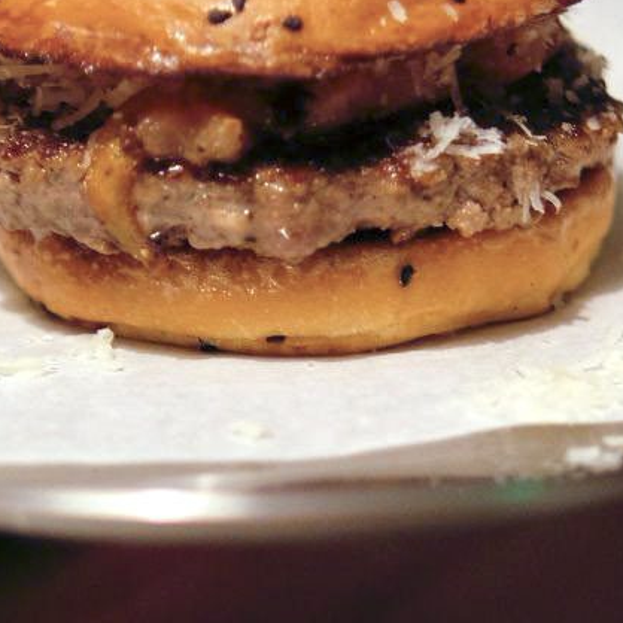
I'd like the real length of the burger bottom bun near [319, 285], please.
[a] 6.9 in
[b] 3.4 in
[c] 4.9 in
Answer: b
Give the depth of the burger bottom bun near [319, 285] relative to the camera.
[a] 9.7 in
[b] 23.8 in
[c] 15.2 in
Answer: c
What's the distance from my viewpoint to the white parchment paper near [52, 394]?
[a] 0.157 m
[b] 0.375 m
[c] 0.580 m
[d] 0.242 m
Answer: b
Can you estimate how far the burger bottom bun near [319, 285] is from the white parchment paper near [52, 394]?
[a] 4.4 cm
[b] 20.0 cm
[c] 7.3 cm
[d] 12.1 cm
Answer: a
